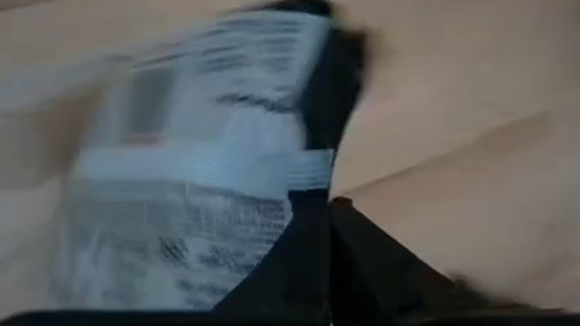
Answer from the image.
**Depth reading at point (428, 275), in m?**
0.069 m

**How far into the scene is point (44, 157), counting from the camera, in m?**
0.208 m

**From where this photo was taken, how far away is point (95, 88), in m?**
0.212 m

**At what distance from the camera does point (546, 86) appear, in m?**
0.343 m

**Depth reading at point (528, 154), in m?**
0.349 m

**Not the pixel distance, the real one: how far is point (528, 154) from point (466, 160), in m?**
0.063 m

